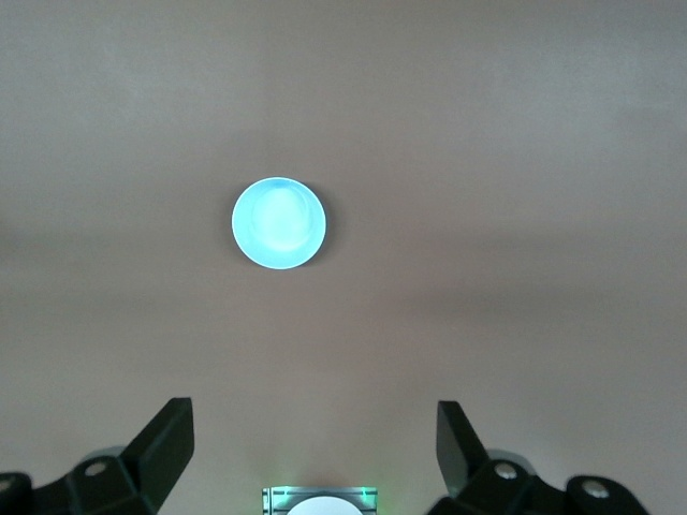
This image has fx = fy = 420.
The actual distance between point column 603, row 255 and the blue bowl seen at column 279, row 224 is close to 47.5 centimetres.
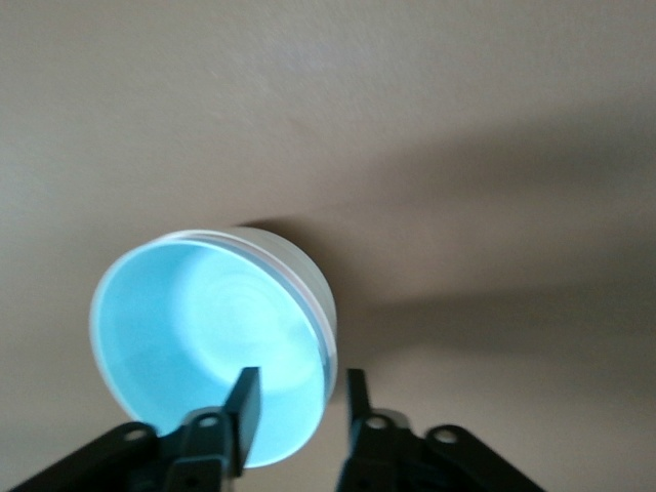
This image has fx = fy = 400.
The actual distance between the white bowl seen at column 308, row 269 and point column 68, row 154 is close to 16.2 centimetres.
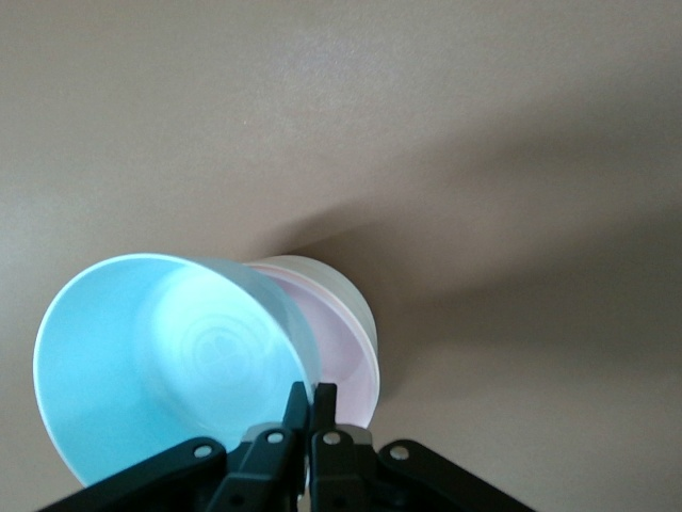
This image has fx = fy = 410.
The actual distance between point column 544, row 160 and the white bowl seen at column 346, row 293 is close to 11.6 centimetres.
